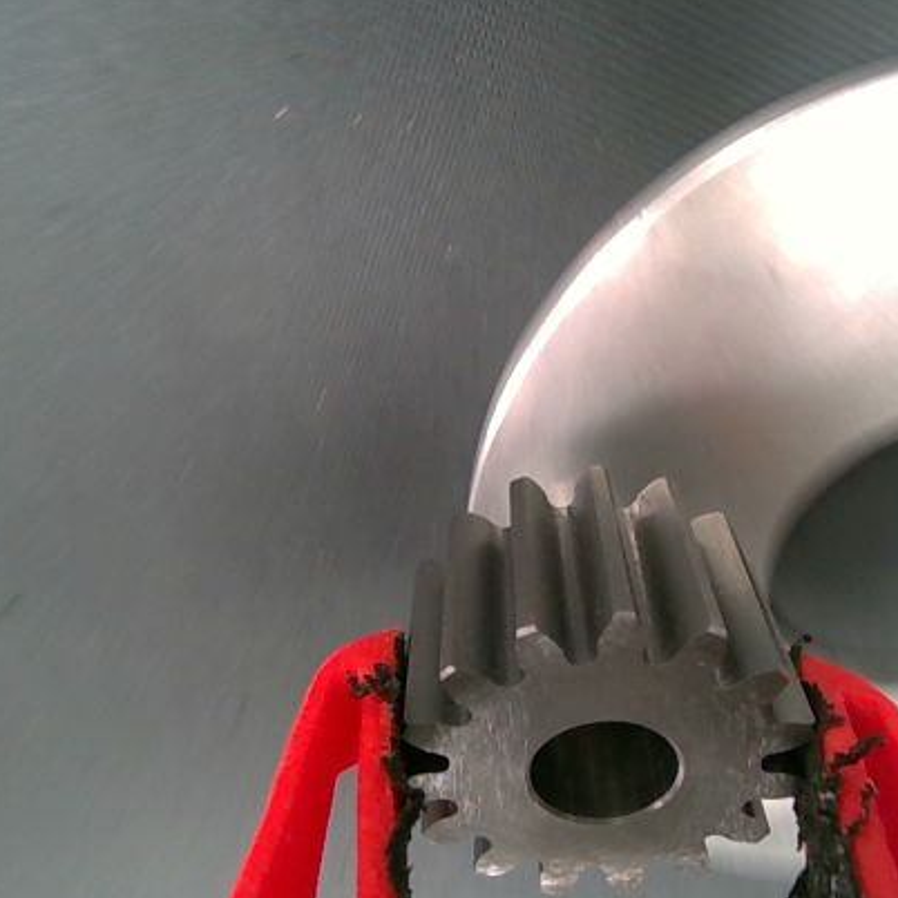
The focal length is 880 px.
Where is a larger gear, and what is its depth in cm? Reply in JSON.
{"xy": [604, 686], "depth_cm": 7.8}
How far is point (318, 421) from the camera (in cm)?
12.6
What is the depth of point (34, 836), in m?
0.170
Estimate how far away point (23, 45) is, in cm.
10.2
